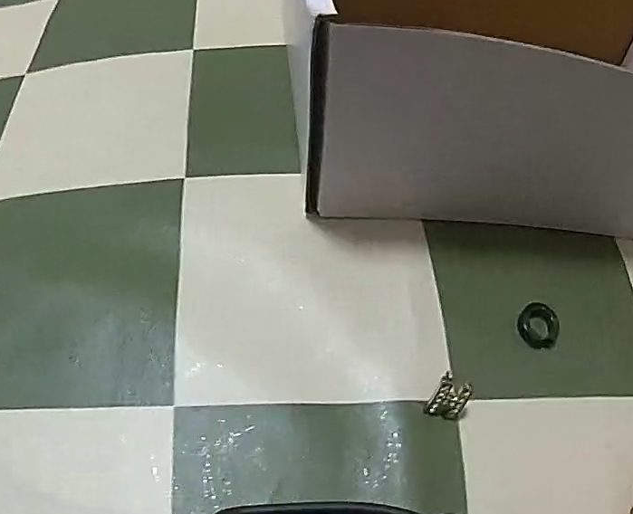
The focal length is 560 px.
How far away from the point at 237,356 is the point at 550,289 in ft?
0.33

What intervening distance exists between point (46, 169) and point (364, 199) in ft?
0.37

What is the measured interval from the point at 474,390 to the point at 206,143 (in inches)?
4.74

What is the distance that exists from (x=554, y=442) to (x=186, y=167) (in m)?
0.14

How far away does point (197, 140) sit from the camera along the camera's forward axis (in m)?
0.19

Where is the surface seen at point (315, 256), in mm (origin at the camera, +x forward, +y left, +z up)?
(167, 0, 0)

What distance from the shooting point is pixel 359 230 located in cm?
17.4

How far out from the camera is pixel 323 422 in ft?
0.45

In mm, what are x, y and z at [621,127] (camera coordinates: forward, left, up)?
(149, -93, 45)

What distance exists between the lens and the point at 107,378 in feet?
0.46

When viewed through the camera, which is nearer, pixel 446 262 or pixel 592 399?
pixel 592 399

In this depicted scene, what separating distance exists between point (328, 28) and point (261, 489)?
0.11m

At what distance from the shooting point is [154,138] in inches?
7.64

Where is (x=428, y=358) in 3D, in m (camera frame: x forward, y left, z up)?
(0.151, -0.031, -0.027)

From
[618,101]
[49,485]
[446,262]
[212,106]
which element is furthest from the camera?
[212,106]

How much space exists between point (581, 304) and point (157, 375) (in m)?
0.13

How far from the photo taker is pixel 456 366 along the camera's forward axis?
15.0 centimetres

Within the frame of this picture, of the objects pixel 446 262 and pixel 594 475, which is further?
pixel 446 262

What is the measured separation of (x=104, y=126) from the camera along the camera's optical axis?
198 millimetres

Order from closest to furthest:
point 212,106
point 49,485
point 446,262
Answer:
point 49,485 < point 446,262 < point 212,106

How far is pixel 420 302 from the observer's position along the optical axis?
16.1cm

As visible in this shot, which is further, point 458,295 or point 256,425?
point 458,295

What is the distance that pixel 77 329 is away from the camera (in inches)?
5.80
